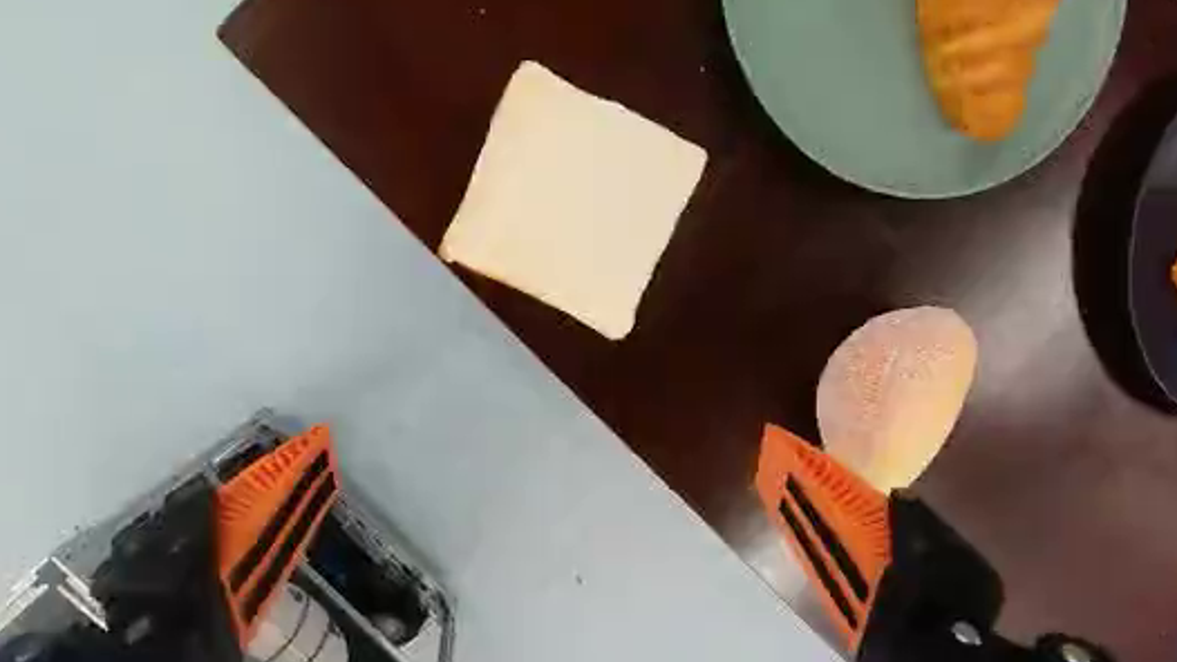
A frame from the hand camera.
How broad is the bread slice at (576, 200)? No need to be exact. -> 0.11 meters
Checking: how far is the green plate at (815, 43) from the pale roll at (896, 396)? No need to be exact. -> 0.20 meters
